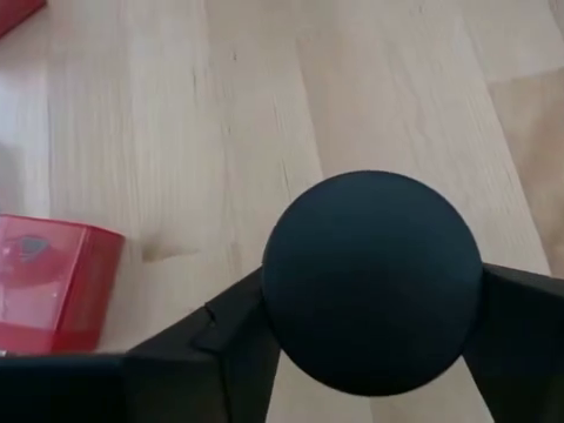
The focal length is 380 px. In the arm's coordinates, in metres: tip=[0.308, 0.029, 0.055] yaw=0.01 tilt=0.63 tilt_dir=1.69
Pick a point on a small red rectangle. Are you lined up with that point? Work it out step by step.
Small red rectangle: at (46, 275)
Where the gripper would land if it went straight down: (367, 275)
Gap right in the image ~ -0.132 m
Gap up in the image ~ 0.005 m
Image right, in the arm's axes = (cos(yaw), sin(yaw)) = (cos(0.01), sin(0.01)) = (1.000, 0.010)
Image up, in the arm's axes = (-sin(yaw), cos(yaw)) = (-0.010, 1.000)
Move = gap right * image right + gap up * image up = -0.132 * (1.000, 0.010) + 0.005 * (-0.010, 1.000) = (-0.132, 0.004) m
New position = tip + move = (0.308, 0.029) + (-0.132, 0.004) = (0.176, 0.033) m
Length of the move = sqrt((-0.132)**2 + 0.004**2) = 0.132 m
Lined up (within 0.02 m)? 0.132 >= 0.02, so no
